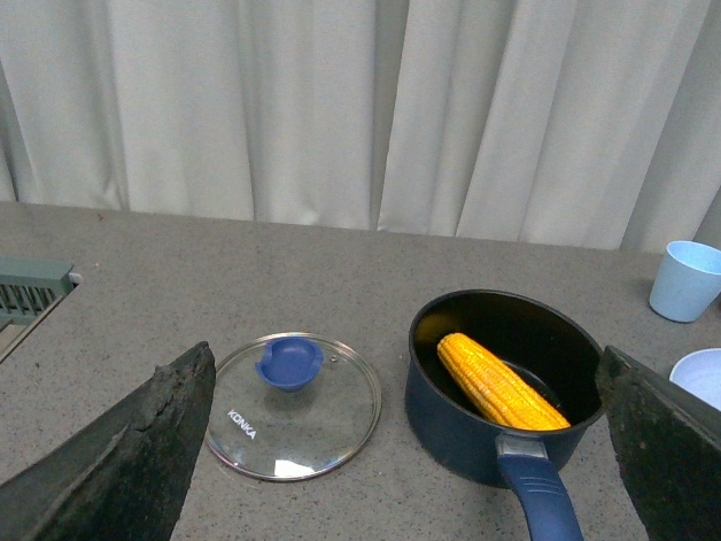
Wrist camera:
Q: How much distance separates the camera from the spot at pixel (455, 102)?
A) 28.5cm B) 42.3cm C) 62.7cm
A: C
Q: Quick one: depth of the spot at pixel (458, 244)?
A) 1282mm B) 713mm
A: B
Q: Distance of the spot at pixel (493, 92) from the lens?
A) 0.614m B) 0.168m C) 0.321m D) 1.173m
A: A
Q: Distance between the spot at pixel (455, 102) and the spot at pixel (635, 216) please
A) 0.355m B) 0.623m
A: A
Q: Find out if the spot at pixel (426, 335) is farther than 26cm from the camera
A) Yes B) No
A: A
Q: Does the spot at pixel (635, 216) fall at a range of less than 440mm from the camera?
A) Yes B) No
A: B
